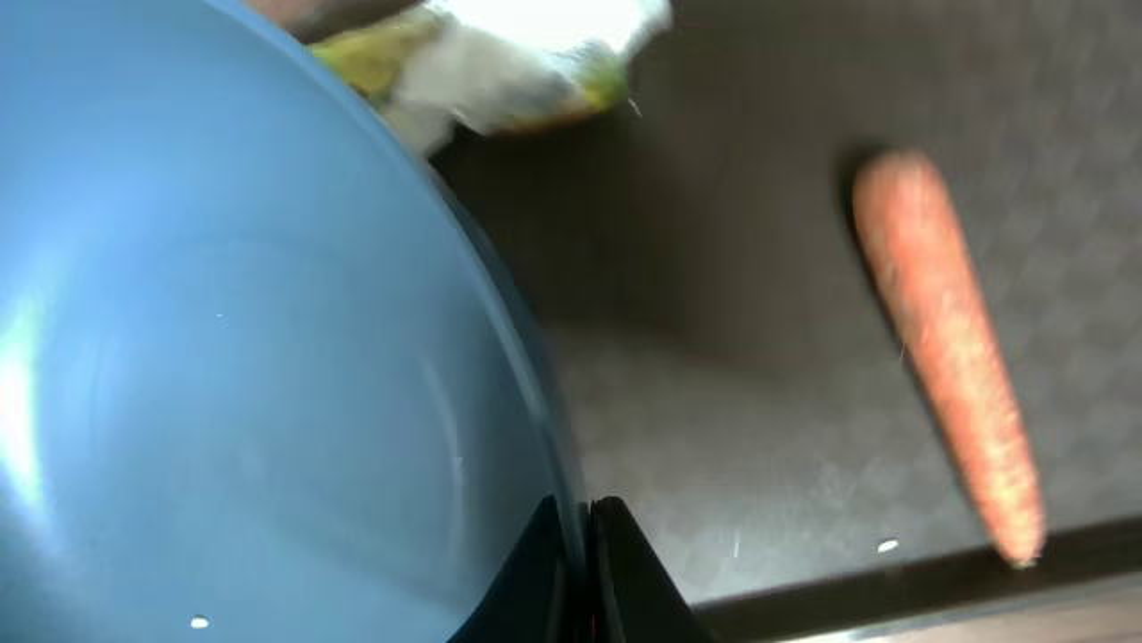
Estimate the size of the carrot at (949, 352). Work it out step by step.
True size ≈ 13.8 cm
Opposite edges: (883, 155), (1021, 567)
Size in pixels = √((1021 - 883)² + (567 - 155)²) = 434 px
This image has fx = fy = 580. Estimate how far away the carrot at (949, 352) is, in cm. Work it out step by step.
Depth = focal length · true size / size in pixels = 580 · 13.8 / 434 = 18.4 cm
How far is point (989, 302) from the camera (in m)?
0.20
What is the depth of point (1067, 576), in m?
0.18
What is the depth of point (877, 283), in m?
0.21
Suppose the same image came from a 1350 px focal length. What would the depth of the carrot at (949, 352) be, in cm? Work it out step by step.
Depth = focal length · true size / size in pixels = 1350 · 13.8 / 434 = 42.9 cm
